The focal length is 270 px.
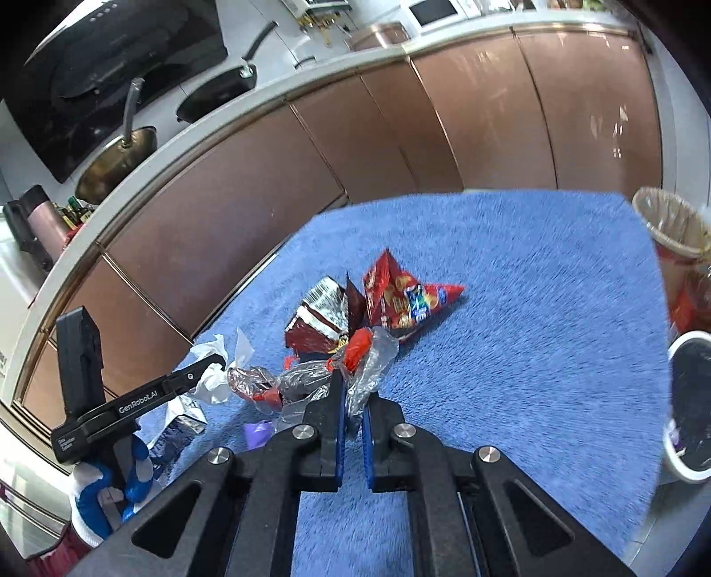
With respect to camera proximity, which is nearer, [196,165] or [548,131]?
[196,165]

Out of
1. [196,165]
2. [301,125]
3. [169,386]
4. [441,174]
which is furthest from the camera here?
[441,174]

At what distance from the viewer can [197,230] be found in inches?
20.27

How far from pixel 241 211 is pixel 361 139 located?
42.1 centimetres

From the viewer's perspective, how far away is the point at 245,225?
0.583 metres

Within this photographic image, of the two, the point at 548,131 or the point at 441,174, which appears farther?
the point at 441,174

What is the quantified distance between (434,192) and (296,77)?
0.668m

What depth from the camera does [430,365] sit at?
0.203 m

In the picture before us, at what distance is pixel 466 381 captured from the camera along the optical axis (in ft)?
0.584

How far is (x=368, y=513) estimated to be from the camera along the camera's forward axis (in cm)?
14.4

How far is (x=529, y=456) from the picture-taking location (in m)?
0.120

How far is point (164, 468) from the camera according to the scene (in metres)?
0.247

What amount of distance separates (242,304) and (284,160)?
1.263ft

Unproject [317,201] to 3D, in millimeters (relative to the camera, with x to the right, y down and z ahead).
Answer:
(-89, -285, 682)

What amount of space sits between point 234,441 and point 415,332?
215mm

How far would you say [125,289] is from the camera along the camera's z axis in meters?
0.437

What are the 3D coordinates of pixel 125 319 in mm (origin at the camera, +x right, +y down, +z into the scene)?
(-494, 23, 449)
